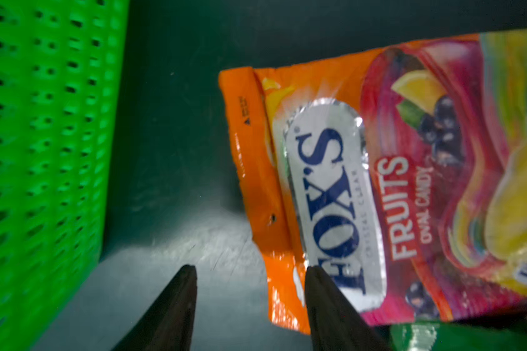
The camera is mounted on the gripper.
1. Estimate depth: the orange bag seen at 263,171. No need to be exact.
4 in.
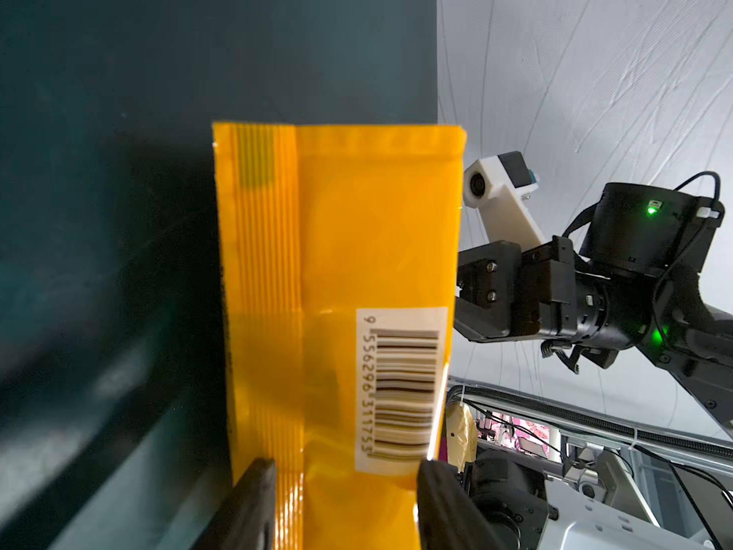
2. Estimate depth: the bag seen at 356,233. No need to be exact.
3 in.
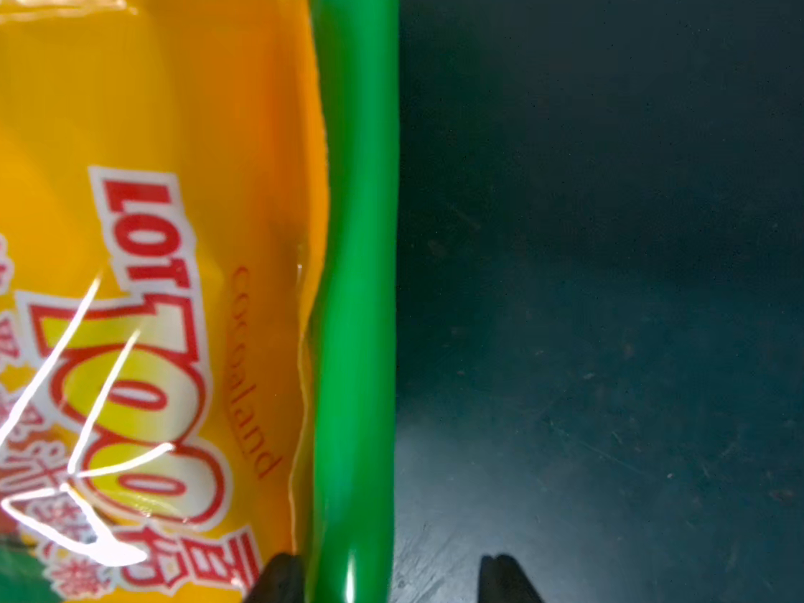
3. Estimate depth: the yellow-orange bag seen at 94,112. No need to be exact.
3 in.
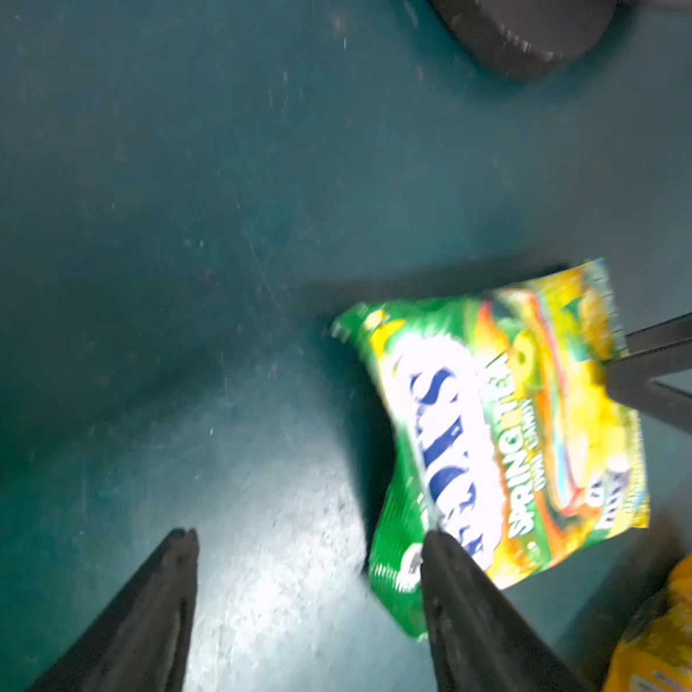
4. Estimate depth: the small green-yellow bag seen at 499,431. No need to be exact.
6 in.
